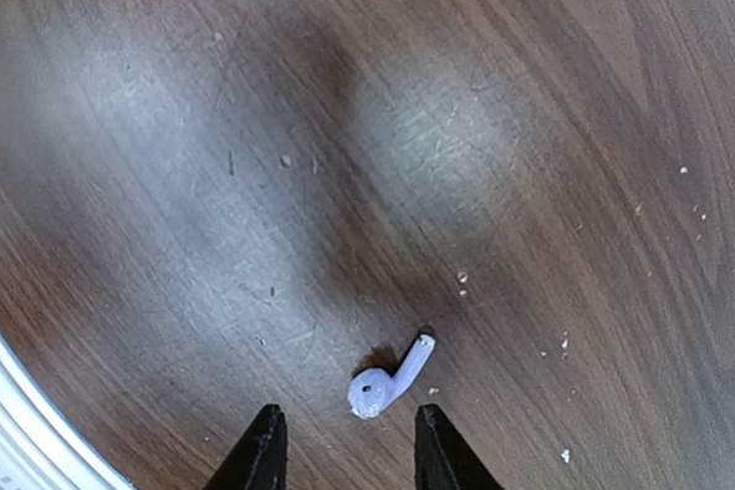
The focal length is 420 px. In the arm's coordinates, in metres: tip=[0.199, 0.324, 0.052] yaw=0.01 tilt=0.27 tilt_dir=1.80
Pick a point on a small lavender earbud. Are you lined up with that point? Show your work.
Small lavender earbud: pixel (374, 389)
Where the gripper would land: (357, 348)
Gap right in the image ≈ 0.006 m
Gap up in the image ≈ -0.012 m
Image right, in the arm's axes = (cos(yaw), sin(yaw)) = (cos(0.01), sin(0.01)) = (1.000, 0.010)
Image up, in the arm's axes = (-sin(yaw), cos(yaw)) = (-0.010, 1.000)
Move = gap right × image right + gap up × image up = 0.006 × (1.000, 0.010) + (-0.012) × (-0.010, 1.000) = (0.006, -0.012) m
Target = tip + move = (0.199, 0.324) + (0.006, -0.012) = (0.205, 0.312) m
Distance to move = √(0.006² + (-0.012)²) = 0.013 m
Lined up (within 0.02 m)? 0.013 < 0.02, so yes
